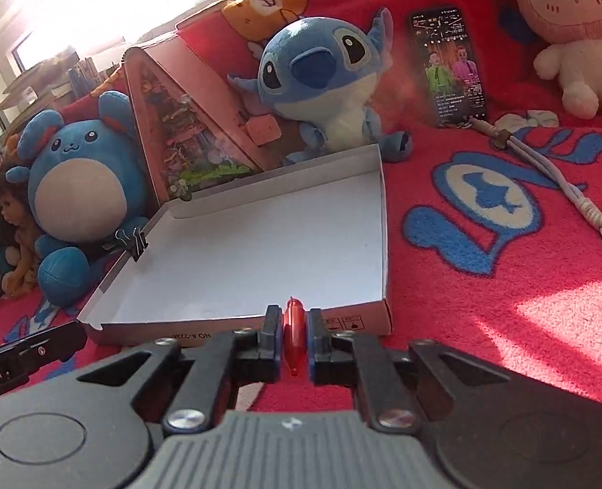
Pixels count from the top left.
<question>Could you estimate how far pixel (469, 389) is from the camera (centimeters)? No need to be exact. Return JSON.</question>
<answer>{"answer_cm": 6}</answer>
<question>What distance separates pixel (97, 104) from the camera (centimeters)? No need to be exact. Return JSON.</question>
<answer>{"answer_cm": 44}</answer>
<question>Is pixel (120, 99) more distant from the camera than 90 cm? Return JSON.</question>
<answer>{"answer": false}</answer>
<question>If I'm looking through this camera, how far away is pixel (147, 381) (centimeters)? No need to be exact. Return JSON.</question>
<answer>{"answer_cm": 7}</answer>
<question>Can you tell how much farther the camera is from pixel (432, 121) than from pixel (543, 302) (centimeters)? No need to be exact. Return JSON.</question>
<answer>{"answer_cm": 24}</answer>
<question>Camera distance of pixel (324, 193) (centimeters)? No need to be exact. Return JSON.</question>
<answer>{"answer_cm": 39}</answer>
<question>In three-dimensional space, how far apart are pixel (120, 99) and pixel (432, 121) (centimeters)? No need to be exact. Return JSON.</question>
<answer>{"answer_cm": 42}</answer>
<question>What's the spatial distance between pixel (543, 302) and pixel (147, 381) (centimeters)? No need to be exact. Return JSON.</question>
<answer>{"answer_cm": 23}</answer>
